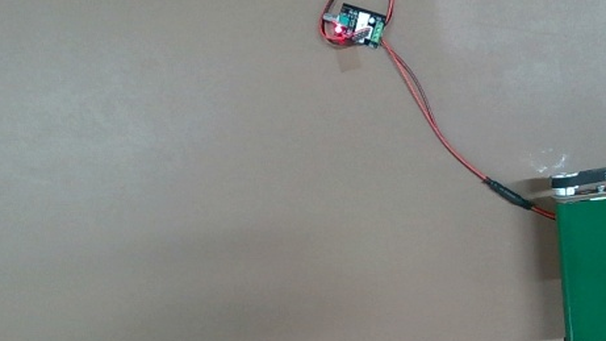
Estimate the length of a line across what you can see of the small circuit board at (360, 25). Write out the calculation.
True span ≈ 6.2 cm
Edges: (326, 16), (382, 32)
Apparent span = √((382 − 326)² + (32 − 16)²) = 58 px
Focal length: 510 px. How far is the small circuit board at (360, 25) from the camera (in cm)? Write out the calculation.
Depth = focal length × true span / apparent span = 510 × 6.2 / 58 = 54.5 cm
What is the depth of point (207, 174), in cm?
58.8
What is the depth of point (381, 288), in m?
0.596
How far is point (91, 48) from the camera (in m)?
0.572
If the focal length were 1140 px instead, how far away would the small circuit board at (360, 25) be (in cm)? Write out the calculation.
Depth = focal length × true span / apparent span = 1140 × 6.2 / 58 = 121.9 cm
